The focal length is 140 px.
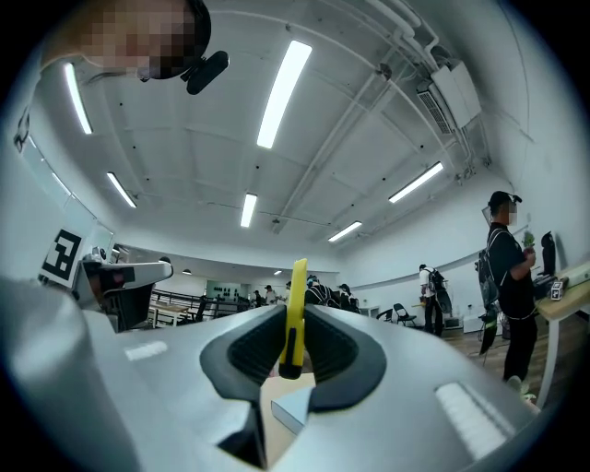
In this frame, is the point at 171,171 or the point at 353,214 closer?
the point at 171,171

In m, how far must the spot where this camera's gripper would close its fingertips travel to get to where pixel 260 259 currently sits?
4.551

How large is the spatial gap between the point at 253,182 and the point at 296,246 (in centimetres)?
288.5

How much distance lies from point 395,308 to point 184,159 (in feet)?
21.064

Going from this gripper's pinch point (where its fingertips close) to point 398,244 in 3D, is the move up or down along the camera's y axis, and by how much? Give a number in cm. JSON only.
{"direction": "down", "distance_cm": 24.2}

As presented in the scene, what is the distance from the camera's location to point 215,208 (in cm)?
387.8

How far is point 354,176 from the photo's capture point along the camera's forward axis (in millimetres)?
2825

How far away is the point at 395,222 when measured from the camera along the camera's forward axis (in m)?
3.838

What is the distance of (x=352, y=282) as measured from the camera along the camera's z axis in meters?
5.104

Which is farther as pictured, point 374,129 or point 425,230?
point 425,230

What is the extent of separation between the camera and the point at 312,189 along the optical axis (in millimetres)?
3099

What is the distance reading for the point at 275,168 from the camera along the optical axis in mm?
2771

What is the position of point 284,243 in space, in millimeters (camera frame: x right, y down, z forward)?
(-420, 322, 5030)

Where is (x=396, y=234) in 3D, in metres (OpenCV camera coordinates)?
(3.103, -0.012, 3.737)

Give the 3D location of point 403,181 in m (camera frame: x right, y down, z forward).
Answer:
(2.584, -1.298, 2.741)

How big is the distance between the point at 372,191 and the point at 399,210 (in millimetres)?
1279

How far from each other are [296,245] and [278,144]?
11.855 ft

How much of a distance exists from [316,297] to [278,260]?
3.231m

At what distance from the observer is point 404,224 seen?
3537 millimetres

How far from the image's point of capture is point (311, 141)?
221.1 centimetres

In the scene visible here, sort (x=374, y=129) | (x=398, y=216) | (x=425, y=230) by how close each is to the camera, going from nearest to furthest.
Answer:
(x=374, y=129), (x=425, y=230), (x=398, y=216)

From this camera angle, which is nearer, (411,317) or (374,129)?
(374,129)

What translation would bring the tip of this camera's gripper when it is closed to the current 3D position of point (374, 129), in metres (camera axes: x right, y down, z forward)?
(1.362, -1.870, 1.759)

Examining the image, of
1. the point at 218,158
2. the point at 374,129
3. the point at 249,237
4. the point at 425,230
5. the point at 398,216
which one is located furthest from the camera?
the point at 249,237

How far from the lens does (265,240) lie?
475.3 cm

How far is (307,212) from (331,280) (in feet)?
11.266

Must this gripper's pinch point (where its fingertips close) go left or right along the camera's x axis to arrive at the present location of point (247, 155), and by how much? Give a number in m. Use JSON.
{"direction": "left", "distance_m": 0.957}
